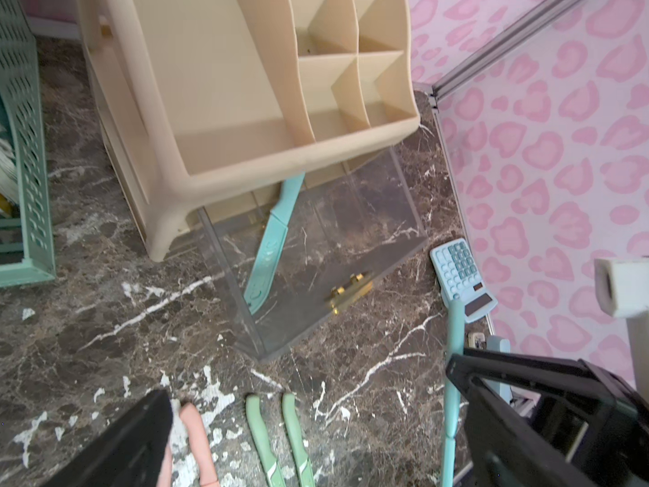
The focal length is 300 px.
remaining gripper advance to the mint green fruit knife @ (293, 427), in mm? 190
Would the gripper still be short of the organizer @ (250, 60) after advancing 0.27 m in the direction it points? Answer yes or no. no
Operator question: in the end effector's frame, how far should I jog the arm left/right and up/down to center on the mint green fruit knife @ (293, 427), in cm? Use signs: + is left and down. (+3.2, +31.1)
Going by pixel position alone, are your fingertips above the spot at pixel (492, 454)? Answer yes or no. yes
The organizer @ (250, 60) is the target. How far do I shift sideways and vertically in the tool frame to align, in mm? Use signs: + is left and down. (+46, -93)
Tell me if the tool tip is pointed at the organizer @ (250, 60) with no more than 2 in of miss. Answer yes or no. no
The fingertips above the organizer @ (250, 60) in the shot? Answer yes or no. no
